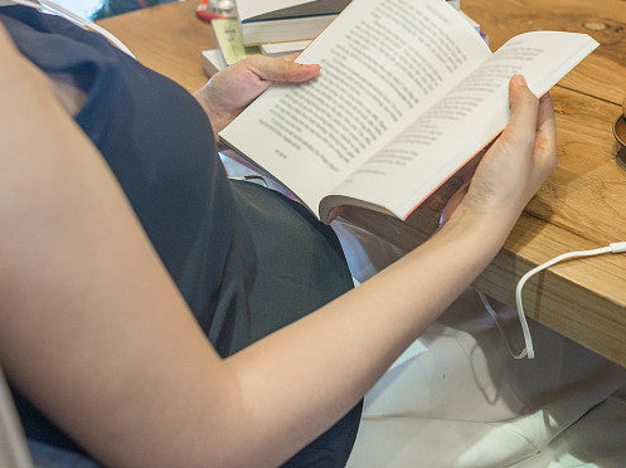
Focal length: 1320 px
Question: I'm trying to tell which is farther from the camera, the book page at pixel column 462, row 122 or the closed book at pixel column 320, row 11.
Answer: Of the book page at pixel column 462, row 122 and the closed book at pixel column 320, row 11, the more remote from the camera is the closed book.

Question: Looking at this picture, how long is the book page at pixel column 462, row 122, in mm?
Answer: Measured along its longest side, the book page at pixel column 462, row 122 is about 202 millimeters.

